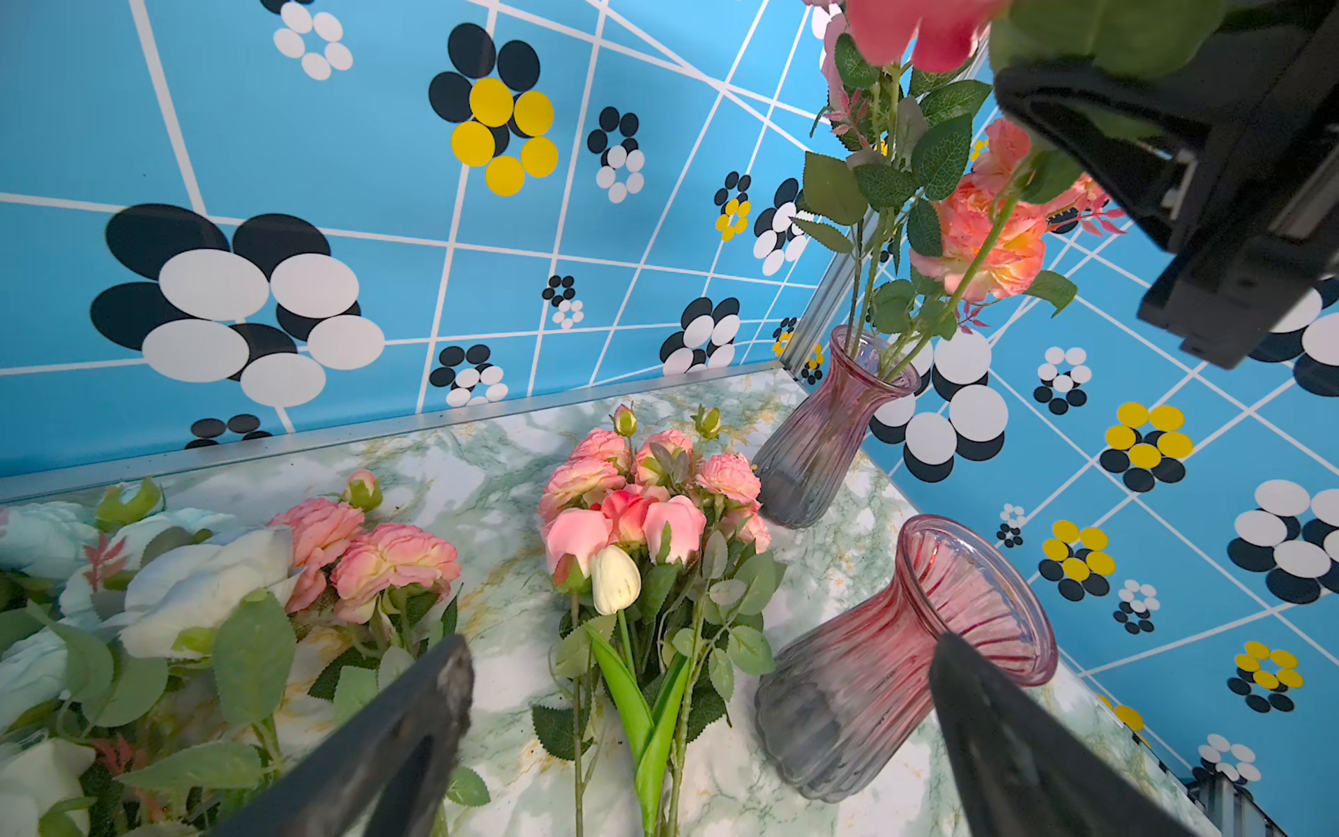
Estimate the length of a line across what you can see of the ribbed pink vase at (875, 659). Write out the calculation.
Real size ≈ 22.6 cm
Endpoints: (756, 728), (1020, 576)
Size in the image = √((1020 - 756)² + (728 - 576)²) = 305 px
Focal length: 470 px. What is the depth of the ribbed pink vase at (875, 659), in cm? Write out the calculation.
Distance = focal length × real size / size in the image = 470 × 22.6 / 305 = 34.8 cm
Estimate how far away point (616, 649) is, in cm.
35.4
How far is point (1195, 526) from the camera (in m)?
0.528
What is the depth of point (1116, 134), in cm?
13.2
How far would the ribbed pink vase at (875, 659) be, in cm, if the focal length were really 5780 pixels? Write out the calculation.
Distance = focal length × real size / size in the image = 5780 × 22.6 / 305 = 428.3 cm
